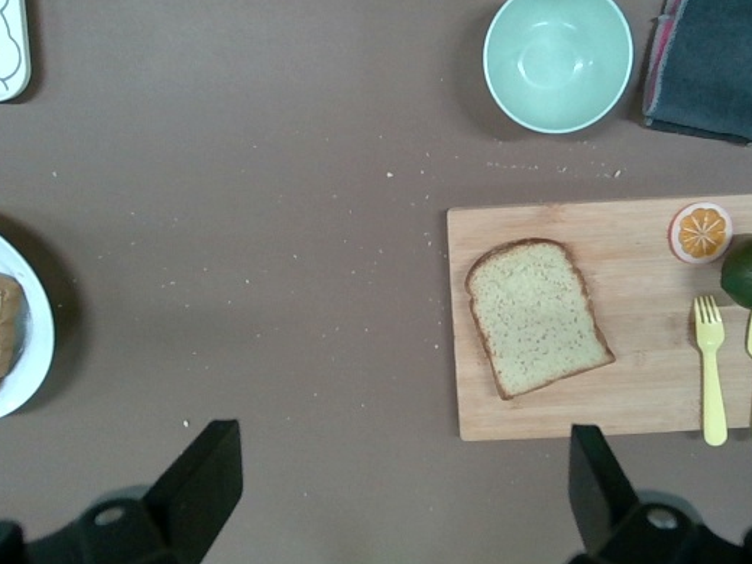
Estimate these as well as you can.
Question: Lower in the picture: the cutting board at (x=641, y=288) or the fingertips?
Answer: the fingertips

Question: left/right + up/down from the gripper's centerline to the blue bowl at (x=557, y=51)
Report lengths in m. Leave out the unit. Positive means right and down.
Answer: 0.110, -0.180

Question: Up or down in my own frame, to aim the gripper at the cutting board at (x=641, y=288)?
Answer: down

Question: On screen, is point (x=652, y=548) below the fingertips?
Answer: yes

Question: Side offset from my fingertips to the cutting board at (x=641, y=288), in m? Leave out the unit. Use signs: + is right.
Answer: 0.197

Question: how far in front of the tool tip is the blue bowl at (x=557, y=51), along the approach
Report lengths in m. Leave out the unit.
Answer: 0.344

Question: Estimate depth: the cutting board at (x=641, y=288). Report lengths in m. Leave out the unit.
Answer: 0.528

